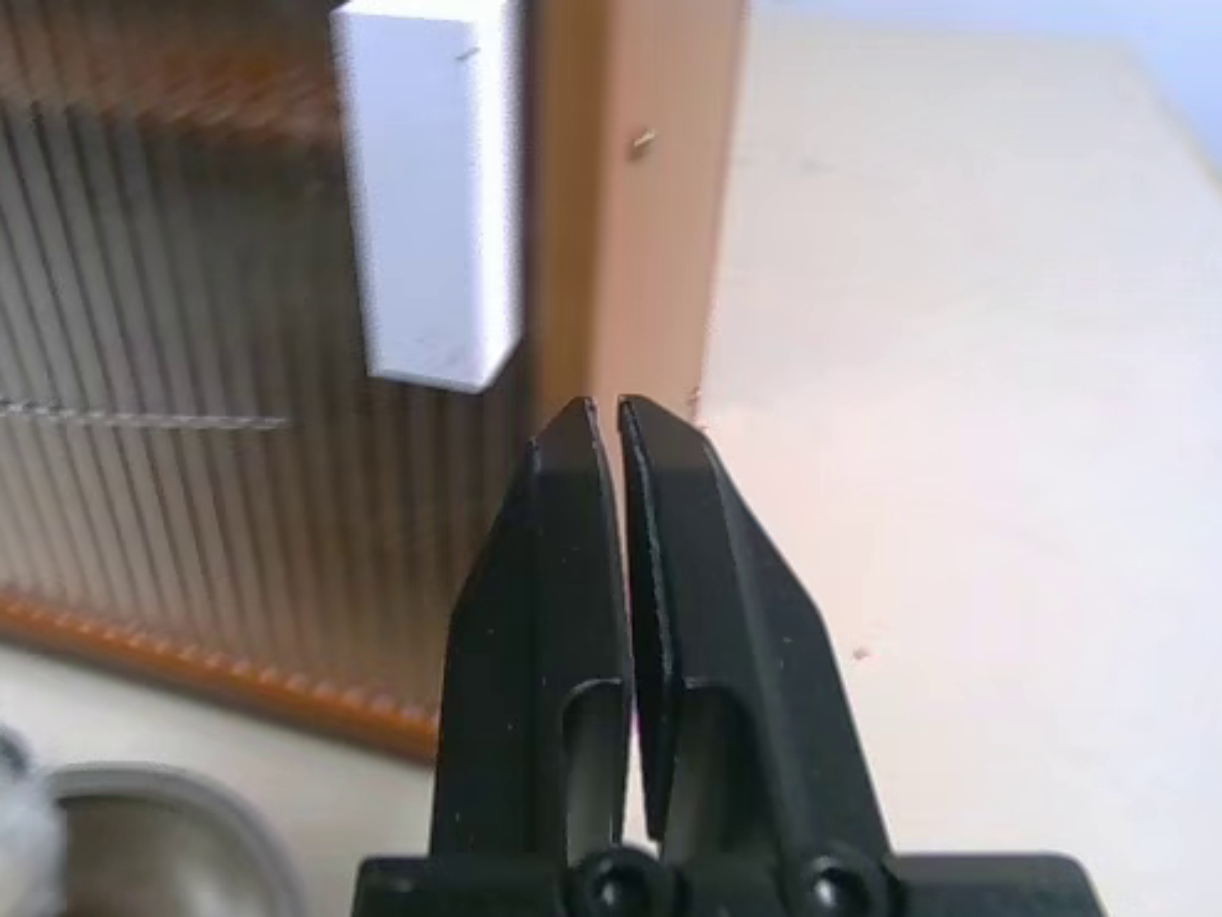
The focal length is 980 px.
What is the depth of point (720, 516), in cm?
8.3
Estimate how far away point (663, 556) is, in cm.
7.8
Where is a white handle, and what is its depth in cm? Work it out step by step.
Location: (432, 179)
Endpoints: (350, 184), (521, 184)
Span in pixels = 521 - 350 = 171 px
Physical span ~ 2.5 cm
Distance from the camera = focal length * physical span / span in pixels = 980 * 2.5 / 171 = 14.3 cm
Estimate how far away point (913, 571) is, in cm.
29.3
